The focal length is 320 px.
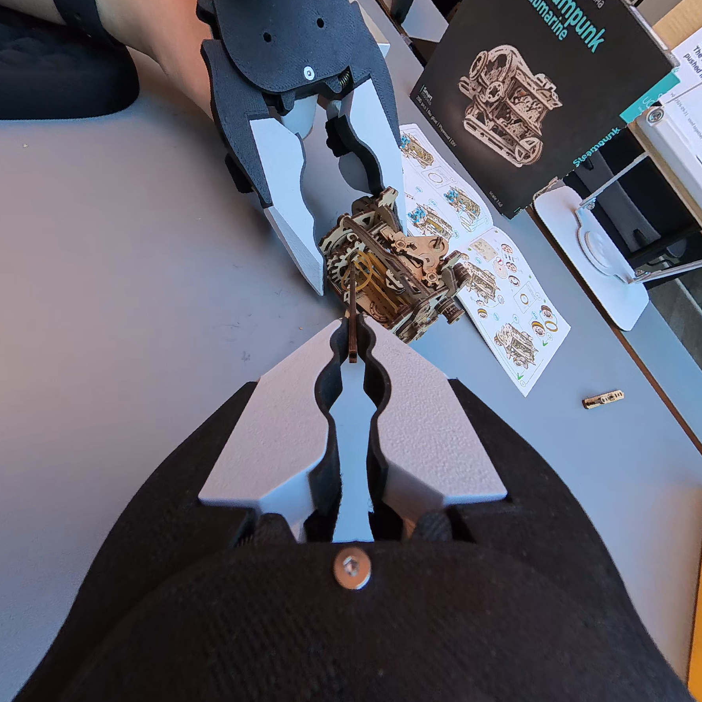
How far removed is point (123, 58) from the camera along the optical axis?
21.1 cm

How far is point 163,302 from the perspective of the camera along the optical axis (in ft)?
0.606

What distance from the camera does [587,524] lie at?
59 mm

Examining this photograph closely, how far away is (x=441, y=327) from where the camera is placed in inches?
10.84

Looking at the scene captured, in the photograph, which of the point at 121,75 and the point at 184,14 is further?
the point at 121,75

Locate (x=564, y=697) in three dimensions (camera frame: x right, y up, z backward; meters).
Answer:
(0.026, -0.042, -0.038)

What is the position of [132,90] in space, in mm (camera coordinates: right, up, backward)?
(-147, 176, -217)

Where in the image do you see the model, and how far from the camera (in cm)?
(405, 280), 18.6 cm

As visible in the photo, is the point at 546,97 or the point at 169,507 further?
the point at 546,97

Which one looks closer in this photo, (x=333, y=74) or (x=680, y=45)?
(x=333, y=74)

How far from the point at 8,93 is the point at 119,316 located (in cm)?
13.6

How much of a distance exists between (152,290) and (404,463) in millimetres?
179

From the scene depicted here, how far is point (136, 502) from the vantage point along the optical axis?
6.5 centimetres

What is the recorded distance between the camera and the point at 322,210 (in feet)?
0.862

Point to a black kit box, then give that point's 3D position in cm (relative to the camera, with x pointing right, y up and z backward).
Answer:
(544, 71), at (18.4, 26.5, -29.5)

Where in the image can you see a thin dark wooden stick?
(352, 296)

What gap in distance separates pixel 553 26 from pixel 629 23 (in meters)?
0.058

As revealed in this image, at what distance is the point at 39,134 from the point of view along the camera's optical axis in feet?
0.613

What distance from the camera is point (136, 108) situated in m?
0.221

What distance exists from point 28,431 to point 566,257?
54.7 cm
